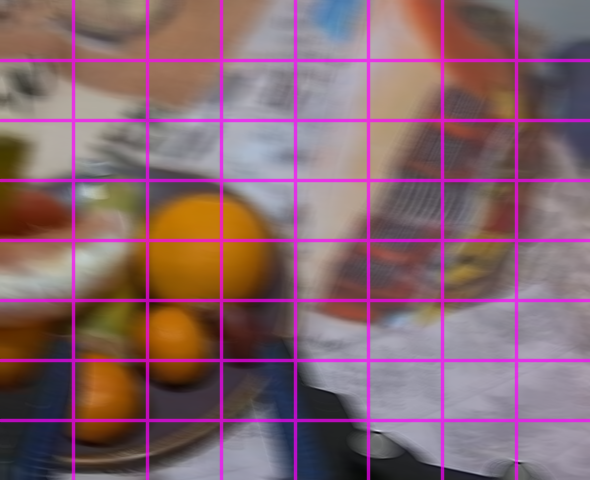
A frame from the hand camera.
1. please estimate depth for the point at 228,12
The point at 228,12 sits about 49.1 cm away.
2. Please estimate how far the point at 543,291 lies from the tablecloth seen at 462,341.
Best guess: 7.0 cm.
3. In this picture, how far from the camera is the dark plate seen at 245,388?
It's roughly 20.3 cm from the lens.
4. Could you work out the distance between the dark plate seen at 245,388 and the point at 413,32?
Estimated: 38.1 cm.
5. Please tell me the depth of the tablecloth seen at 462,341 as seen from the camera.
About 24.6 cm from the camera.
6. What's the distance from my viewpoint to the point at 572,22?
119.0 cm from the camera.
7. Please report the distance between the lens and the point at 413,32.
Approximately 44.5 cm.
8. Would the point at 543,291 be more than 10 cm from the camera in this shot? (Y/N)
Y
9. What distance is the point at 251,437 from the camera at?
I'd say 20.4 cm.
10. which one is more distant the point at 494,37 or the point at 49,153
The point at 494,37 is the farther one.
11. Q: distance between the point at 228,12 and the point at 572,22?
About 120.3 cm apart.
